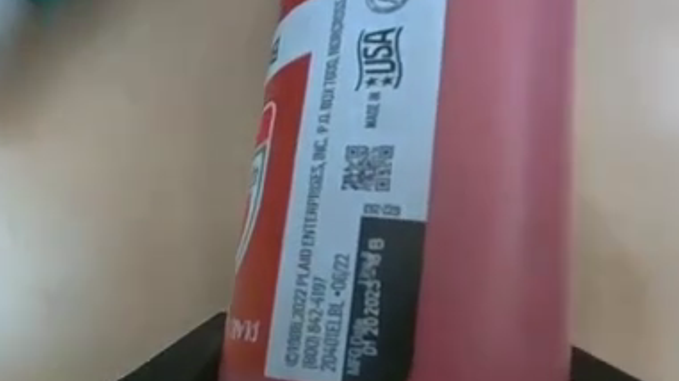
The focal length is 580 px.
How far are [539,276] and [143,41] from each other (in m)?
0.09

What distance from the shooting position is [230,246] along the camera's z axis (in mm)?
113

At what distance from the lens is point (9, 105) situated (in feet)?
0.35

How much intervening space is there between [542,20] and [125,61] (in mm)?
77

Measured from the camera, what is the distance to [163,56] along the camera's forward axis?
11.6 cm

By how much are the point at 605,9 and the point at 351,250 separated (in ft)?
0.38

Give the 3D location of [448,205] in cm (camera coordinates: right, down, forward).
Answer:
(1.3, 0.2, 6.9)

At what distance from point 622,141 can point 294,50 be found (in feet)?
0.32

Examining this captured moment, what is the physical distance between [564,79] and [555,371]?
3.9 centimetres

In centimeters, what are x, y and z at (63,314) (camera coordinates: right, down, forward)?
(-5.1, 2.3, 10.3)

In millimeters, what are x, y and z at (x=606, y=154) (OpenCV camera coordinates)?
(64, -9, 141)

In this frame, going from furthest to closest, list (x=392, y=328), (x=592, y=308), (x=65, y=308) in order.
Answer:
1. (x=592, y=308)
2. (x=65, y=308)
3. (x=392, y=328)

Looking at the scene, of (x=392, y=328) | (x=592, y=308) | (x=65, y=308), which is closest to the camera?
(x=392, y=328)

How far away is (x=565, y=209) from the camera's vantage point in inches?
3.04

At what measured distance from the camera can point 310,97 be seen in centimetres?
7.9

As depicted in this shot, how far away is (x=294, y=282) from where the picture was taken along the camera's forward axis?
7.0cm

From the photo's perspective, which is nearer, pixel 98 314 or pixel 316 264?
pixel 316 264

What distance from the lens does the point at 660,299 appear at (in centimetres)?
13.9

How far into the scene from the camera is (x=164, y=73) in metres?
0.12

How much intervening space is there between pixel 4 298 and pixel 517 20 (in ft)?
0.32

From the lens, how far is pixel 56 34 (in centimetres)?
11.2

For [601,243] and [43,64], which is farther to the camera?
[601,243]
